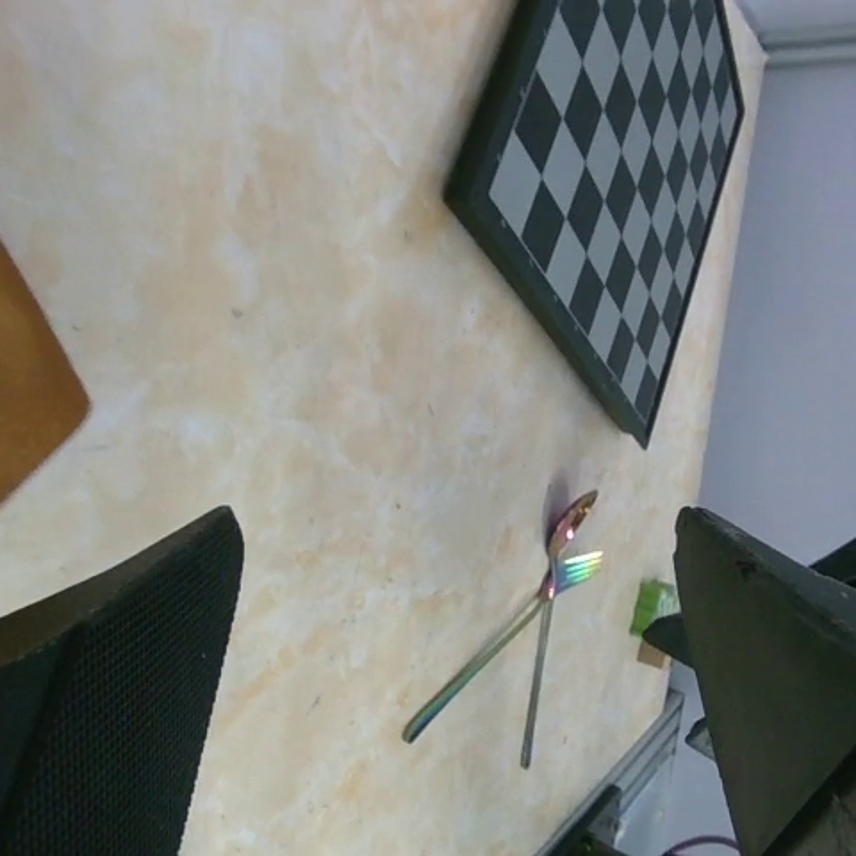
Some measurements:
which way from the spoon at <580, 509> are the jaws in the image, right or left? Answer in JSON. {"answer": "left"}
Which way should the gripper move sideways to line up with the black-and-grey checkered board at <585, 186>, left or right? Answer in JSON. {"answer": "right"}
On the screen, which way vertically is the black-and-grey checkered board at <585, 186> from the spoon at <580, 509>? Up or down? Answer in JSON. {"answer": "up"}
